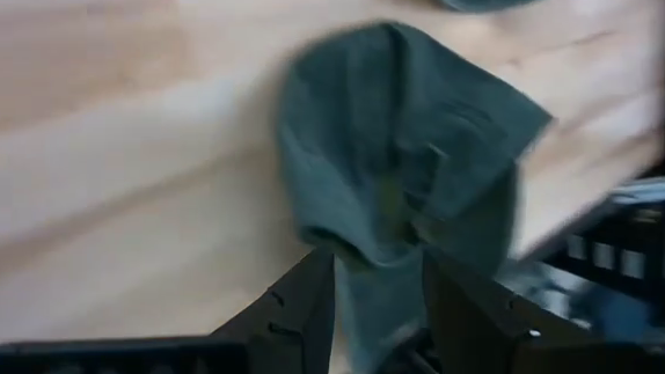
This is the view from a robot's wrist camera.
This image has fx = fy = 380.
Q1. If I'm looking through this camera, how far away is the point at [409, 241]?
A1. I'd estimate 27.1 centimeters.

Q2. Length of the straight line joining the point at [51, 303] and the point at [39, 107]?
A2. Around 10.0 centimeters.

Q3. The point at [144, 328] is how far from the point at [546, 81]?
A3. Roughly 39.4 centimeters.

Q4. The point at [144, 328] further away than the point at [546, 81]?
A4. no

Q5. Quick one: the point at [39, 107] nearer the lens than the point at [139, 269]?
A5. yes

Q6. I want to know how far the point at [268, 202] is from the camera.
A6. I'd estimate 24.4 centimeters.

